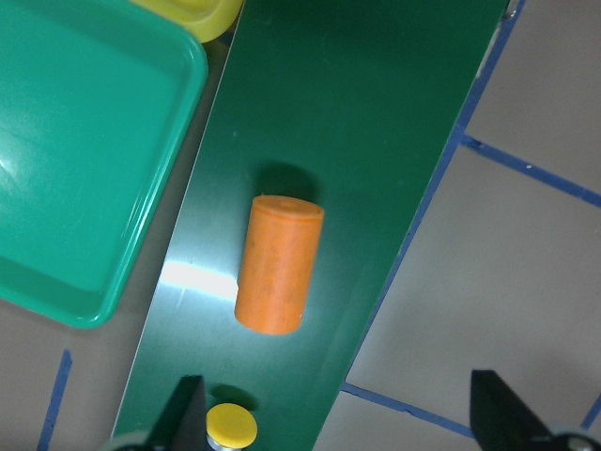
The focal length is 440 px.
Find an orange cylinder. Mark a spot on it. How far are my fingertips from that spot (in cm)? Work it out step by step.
Where the fingertips would meet: pixel (334, 383), depth ≈ 16.0 cm
Orange cylinder: pixel (285, 225), depth ≈ 25.7 cm
Ahead = object depth - fingertip depth = 25.7 - 16.0 = 9.7 cm
Right of the fingertips ≈ -2.2 cm
Down from the fingertips ≈ -5.8 cm
Total distance = √(ahead² + right² + down²) = √(9.7² + (-2.2)² + (-5.8)²) = 11.5 cm
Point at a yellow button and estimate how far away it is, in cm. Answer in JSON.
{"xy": [230, 423], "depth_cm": 31.5}
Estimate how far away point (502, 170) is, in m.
0.362
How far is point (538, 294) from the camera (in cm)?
39.1
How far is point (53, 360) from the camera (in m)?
0.391
